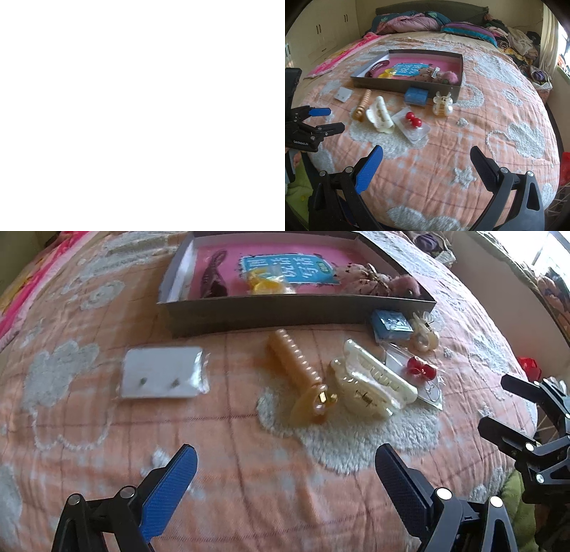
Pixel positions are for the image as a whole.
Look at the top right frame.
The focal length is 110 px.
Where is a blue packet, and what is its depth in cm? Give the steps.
Pixel: (415, 96)
Opposite edges: (404, 94), (427, 98)
Apparent size = √((427 - 404)² + (98 - 94)²) = 23 px
Actual size ≈ 4.5 cm
Depth = focal length · actual size / apparent size = 110 · 4.5 / 23 = 21.5 cm
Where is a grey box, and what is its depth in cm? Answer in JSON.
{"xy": [399, 85], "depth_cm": 22.2}
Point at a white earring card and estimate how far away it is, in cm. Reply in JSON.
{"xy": [343, 94], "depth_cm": 23.4}
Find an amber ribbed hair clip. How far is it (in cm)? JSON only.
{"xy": [362, 104], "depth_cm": 20.1}
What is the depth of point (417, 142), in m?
0.173
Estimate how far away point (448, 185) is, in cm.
12.8
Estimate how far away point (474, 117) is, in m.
0.197
